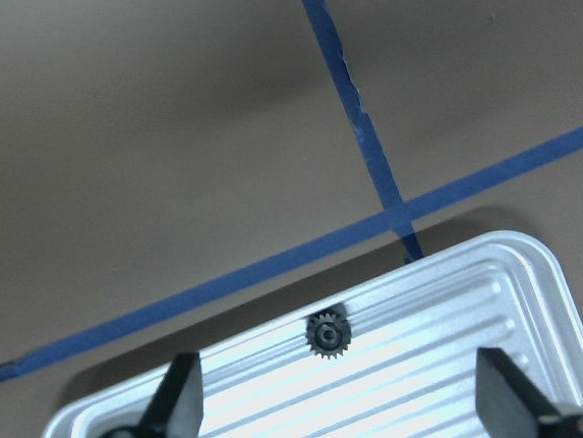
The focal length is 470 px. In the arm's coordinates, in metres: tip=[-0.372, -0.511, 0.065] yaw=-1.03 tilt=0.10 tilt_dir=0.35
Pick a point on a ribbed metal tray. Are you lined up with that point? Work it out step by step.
Ribbed metal tray: at (494, 290)
Going straight down, the gripper lands at: (324, 315)
Gap right in the picture ≈ 0.083 m
Gap up in the picture ≈ 0.008 m
Picture right, in the arm's axes = (cos(yaw), sin(yaw)) = (cos(-1.03), sin(-1.03)) = (0.515, -0.857)
Picture up, in the arm's axes = (-sin(yaw), cos(yaw)) = (0.857, 0.515)
Move = gap right × picture right + gap up × picture up = 0.083 × (0.515, -0.857) + 0.008 × (0.857, 0.515) = (0.050, -0.067) m
New position = tip + move = (-0.372, -0.511) + (0.050, -0.067) = (-0.322, -0.578) m
Distance to move = √(0.050² + (-0.067)²) = 0.084 m
Lined up (within 0.02 m)? 0.084 ≥ 0.02, so no
